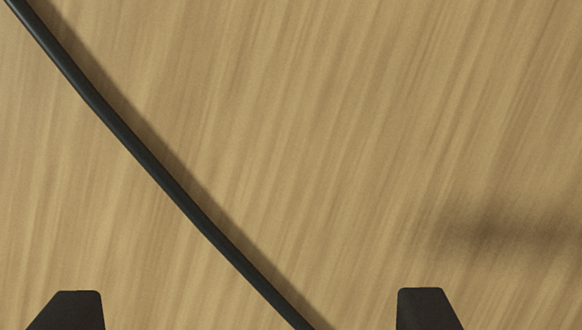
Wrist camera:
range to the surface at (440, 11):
5 inches.
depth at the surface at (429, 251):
6 inches.
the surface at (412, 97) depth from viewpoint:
6 inches.
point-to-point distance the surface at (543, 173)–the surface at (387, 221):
2 inches.
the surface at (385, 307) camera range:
6 inches.
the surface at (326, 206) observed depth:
6 inches.
